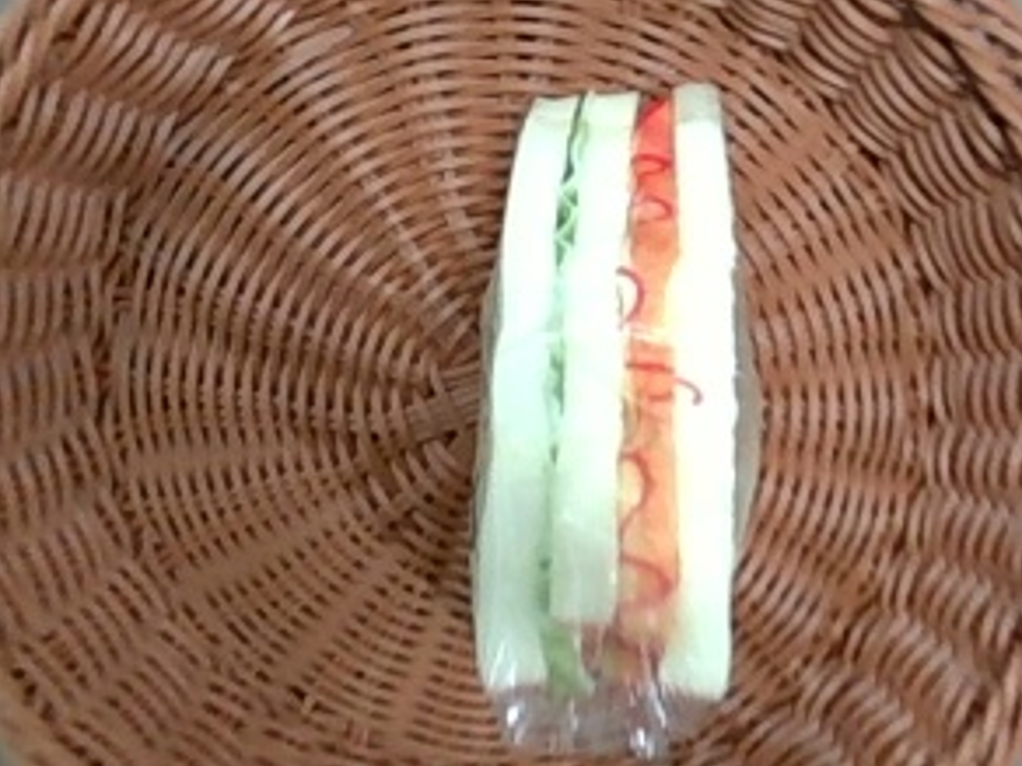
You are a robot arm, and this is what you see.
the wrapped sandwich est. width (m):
0.056
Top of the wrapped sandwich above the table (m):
0.134
